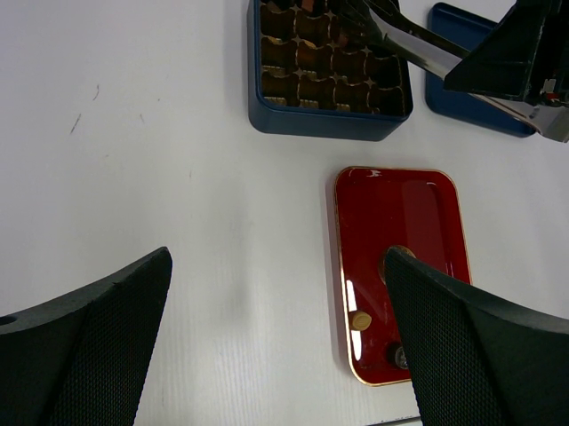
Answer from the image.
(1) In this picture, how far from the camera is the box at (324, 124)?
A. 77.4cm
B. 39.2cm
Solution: B.
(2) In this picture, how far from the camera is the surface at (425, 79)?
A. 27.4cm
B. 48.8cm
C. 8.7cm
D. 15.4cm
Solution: B.
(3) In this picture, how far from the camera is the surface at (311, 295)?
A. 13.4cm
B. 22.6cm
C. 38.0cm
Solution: C.
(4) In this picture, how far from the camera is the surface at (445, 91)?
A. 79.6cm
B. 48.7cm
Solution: B.
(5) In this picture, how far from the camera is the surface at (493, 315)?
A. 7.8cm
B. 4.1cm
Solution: A.
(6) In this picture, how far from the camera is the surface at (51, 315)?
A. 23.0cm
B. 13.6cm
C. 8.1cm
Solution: C.
